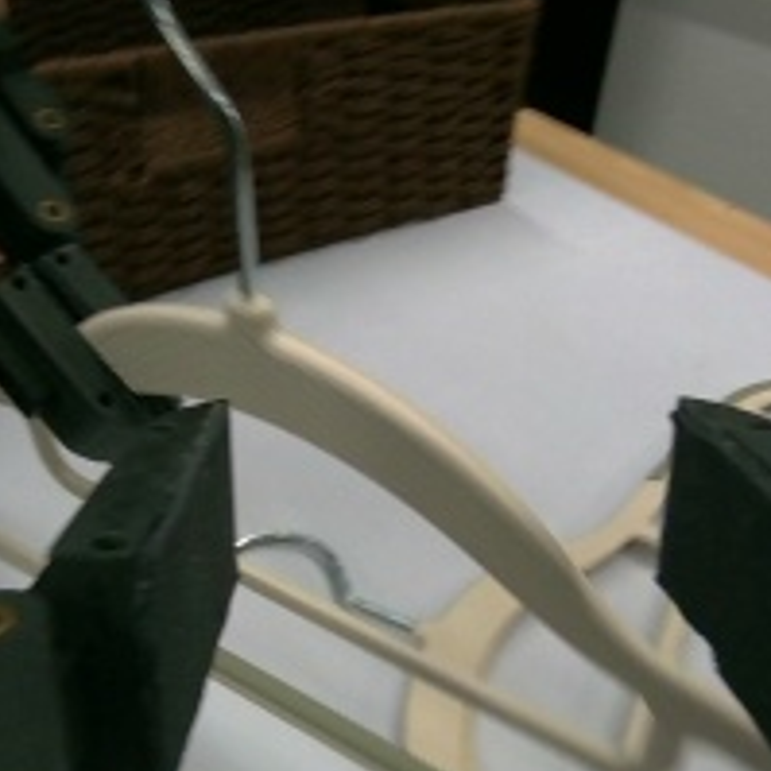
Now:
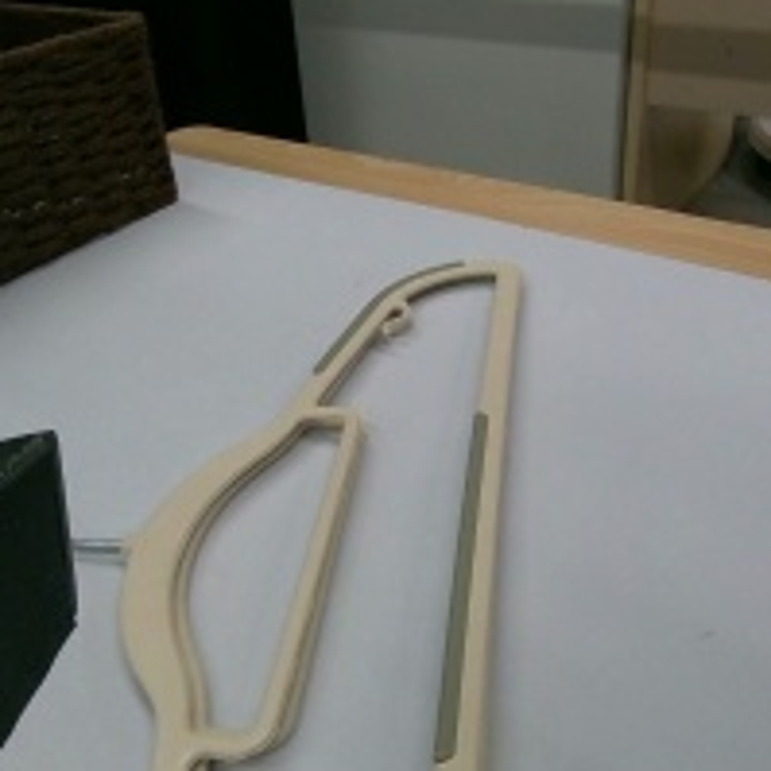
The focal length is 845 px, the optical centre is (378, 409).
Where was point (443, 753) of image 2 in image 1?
out of view
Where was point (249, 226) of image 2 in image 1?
[578, 255]
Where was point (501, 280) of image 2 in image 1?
out of view
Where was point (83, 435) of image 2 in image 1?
hidden
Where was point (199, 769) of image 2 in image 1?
out of view
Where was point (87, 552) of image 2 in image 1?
[369, 617]
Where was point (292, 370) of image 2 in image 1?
[615, 457]
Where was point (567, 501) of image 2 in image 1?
out of view
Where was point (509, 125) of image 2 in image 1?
out of view
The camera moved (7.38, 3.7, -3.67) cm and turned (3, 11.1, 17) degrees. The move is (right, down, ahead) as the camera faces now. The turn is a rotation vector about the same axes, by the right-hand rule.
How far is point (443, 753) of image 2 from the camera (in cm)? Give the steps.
Match in image 1: out of view, so can't triangulate
Depth ≈ 23.0 cm
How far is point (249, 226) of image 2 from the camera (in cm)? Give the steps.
Match in image 1: (578, 255)
Lens distortion: small
With the camera's turn undone = (578, 255) rotated by (-3, -11.1, -17) degrees = (367, 276)
Disparity in x = 367 - 249 = 118 px
Pixels from centre = 367 - 378 = -11 px
Depth = (focal length × move right - pixels from centre × move ahead) / disparity = (845 × 7.38 - (-11) × (-3.67)) / 118 = (6236.1 - 40.37) / 118 = 6195.73 / 118 = 52.5 cm
